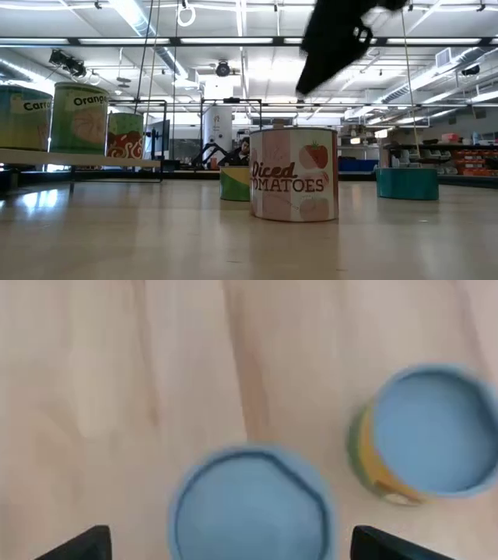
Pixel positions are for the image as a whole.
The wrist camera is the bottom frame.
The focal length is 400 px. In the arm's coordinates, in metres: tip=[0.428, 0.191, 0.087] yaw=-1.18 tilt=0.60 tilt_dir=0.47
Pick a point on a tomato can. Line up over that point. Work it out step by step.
Tomato can: pixel (435, 434)
Spot straight below the gripper: (234, 547)
Error right in the image ≈ 0.096 m
Error up in the image ≈ 0.054 m
Image right, in the arm's axes = (cos(yaw), sin(yaw)) = (cos(-1.18), sin(-1.18)) = (0.381, -0.925)
Image up, in the arm's axes = (-sin(yaw), cos(yaw)) = (0.925, 0.381)
Move = error right · image right + error up · image up = 0.096 · (0.381, -0.925) + 0.054 · (0.925, 0.381) = (0.087, -0.068) m
New position = tip + move = (0.428, 0.191) + (0.087, -0.068) = (0.515, 0.123) m
Distance to move = √(0.087² + (-0.068)²) = 0.110 m
Lined up before moving (within 0.02 m)? 0.110 ≥ 0.02, so no
